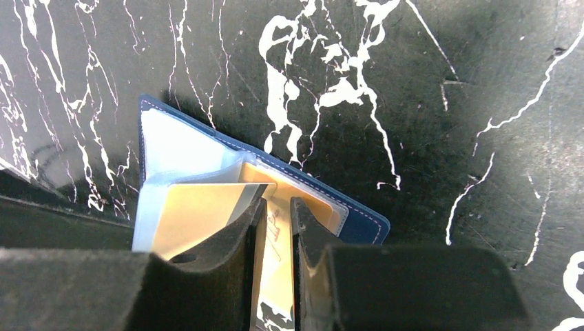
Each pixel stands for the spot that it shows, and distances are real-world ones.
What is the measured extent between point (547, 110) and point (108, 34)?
0.225m

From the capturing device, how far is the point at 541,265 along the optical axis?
0.112 m

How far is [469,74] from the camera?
0.100 metres

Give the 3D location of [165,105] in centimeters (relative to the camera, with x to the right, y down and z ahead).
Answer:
(-7.8, -3.8, 18.3)

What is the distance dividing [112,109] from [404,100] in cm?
20.1

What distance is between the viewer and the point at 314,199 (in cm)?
14.8

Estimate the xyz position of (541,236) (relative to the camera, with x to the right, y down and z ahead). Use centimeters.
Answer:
(9.1, 2.5, 10.8)

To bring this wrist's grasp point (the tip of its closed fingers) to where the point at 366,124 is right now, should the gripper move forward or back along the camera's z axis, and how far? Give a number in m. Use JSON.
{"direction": "back", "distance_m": 0.024}

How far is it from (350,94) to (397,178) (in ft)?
0.133

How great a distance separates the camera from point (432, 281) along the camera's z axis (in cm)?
3.2

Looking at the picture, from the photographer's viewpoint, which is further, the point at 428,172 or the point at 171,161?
the point at 171,161

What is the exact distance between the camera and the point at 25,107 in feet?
0.936

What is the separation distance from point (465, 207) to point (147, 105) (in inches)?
7.35

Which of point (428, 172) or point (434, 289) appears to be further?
point (428, 172)

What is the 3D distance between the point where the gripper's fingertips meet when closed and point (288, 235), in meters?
0.026

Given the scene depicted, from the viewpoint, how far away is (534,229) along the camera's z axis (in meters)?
0.109

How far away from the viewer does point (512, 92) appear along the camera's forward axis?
0.315ft

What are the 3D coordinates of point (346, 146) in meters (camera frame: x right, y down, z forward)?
(0.024, -0.010, 0.134)

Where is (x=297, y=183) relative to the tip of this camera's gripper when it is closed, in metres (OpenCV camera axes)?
(0.010, -0.010, 0.003)

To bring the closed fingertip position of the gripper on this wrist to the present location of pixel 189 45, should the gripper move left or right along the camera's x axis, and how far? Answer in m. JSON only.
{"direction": "left", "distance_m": 0.046}

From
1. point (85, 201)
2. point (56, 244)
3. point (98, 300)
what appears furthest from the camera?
point (85, 201)

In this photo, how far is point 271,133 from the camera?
151 millimetres

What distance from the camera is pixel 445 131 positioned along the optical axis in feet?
0.363

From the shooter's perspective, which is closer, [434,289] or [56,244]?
[434,289]

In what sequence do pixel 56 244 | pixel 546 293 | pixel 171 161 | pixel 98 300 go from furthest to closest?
pixel 171 161 > pixel 56 244 > pixel 546 293 > pixel 98 300

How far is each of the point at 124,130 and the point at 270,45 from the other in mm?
143
